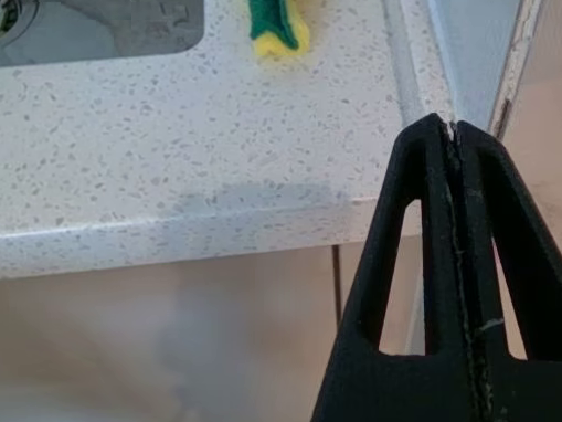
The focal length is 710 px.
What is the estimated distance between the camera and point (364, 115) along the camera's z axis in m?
0.353

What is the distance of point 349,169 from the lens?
1.112 ft

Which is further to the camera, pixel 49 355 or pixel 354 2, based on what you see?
pixel 49 355

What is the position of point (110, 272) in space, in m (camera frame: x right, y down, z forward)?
(-0.084, 0.030, 0.377)

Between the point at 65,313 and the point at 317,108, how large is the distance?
0.590ft

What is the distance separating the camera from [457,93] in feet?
0.958

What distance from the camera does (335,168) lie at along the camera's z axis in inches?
13.37

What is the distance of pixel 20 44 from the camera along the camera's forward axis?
0.711m

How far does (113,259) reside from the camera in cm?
35.1

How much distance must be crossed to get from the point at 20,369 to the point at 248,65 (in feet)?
0.833

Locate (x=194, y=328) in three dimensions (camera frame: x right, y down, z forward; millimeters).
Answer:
(-50, 70, 442)

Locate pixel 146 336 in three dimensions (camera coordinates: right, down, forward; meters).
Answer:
(-0.079, 0.074, 0.447)

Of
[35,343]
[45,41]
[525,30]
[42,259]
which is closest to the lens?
[525,30]

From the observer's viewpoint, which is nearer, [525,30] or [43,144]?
[525,30]

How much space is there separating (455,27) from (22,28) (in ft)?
1.805

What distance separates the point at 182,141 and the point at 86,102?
56mm

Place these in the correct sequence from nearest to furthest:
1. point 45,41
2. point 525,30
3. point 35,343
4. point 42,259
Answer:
point 525,30 < point 42,259 < point 35,343 < point 45,41

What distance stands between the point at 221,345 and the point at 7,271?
0.516 ft

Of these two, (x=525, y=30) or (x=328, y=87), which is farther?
(x=328, y=87)

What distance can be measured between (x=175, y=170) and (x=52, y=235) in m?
0.061

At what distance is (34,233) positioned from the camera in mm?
337

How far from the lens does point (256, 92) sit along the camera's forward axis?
365 mm

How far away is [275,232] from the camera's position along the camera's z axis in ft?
1.113
